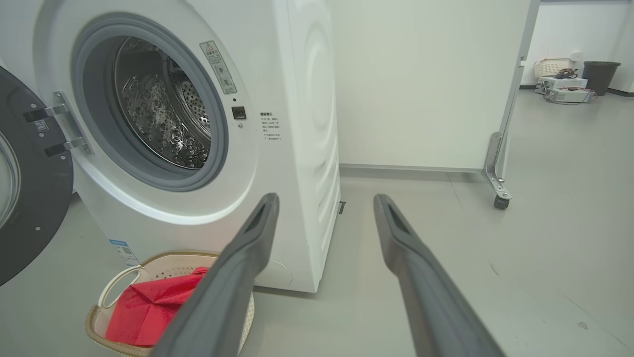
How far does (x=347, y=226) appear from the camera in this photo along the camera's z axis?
0.903 m

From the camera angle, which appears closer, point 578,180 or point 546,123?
point 578,180

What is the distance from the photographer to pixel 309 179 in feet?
1.698

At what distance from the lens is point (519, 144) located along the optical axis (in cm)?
141.0

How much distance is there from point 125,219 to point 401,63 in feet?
3.330

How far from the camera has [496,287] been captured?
2.060ft

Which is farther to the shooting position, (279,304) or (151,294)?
(279,304)

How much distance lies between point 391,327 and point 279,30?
637 millimetres

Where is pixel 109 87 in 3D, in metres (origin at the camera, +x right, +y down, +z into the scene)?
(-0.464, -0.245, 0.528)

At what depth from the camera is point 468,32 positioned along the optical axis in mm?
786

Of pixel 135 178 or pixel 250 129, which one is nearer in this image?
pixel 250 129

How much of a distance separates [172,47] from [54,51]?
28.2 centimetres

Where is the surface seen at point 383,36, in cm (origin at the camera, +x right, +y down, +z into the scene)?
(24.2, -56.6, 84.6)

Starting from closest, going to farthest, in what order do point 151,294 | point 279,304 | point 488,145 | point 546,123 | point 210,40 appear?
point 210,40, point 151,294, point 279,304, point 488,145, point 546,123

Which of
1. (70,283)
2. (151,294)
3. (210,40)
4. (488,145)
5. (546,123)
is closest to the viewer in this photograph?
(210,40)

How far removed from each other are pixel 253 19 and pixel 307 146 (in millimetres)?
231

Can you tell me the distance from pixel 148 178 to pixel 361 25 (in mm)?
840

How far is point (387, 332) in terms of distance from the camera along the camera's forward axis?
21.91 inches

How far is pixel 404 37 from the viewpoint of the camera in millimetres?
835

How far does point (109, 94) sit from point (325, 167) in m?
0.543

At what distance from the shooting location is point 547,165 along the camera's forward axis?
1.156m

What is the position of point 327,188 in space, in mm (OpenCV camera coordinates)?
(36, -24, 735)

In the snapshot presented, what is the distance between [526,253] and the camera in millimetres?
712
